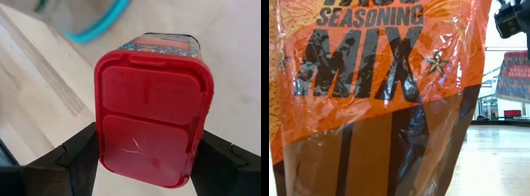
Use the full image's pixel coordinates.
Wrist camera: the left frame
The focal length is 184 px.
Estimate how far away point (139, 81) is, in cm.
7.4
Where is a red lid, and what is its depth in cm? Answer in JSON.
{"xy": [152, 127], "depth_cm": 8.0}
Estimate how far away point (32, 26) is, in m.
0.269
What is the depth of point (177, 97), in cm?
7.2
